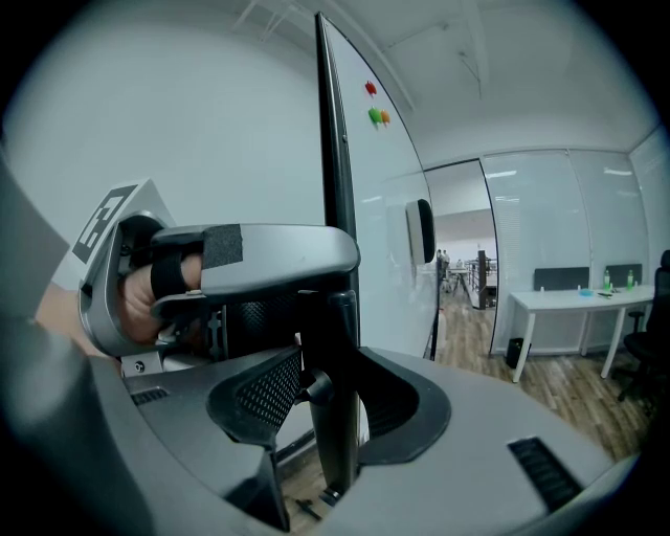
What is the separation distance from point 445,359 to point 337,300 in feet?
7.083

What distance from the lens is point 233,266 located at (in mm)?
50

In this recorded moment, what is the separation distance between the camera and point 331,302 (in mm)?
87

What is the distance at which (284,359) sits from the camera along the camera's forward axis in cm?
8.1

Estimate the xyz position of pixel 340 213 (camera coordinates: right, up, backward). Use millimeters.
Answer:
(4, 32, -94)

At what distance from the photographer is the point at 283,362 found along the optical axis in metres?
0.080

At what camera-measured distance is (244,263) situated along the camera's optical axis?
0.051m

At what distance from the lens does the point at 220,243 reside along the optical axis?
0.160ft

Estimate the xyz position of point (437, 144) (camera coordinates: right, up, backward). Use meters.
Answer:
(1.356, 1.598, -1.562)

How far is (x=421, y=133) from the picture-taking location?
5.365ft

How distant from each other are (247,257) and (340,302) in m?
0.055

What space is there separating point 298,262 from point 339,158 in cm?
8.1

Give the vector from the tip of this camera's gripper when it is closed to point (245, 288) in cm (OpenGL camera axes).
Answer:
(-2.4, 4.5, 5.6)

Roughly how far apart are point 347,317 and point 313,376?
0.044 metres

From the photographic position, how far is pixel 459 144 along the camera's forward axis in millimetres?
1378

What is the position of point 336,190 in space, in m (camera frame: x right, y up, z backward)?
(0.001, 0.048, -0.094)

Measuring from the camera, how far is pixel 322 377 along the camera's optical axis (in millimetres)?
88

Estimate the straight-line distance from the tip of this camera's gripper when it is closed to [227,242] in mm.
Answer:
89
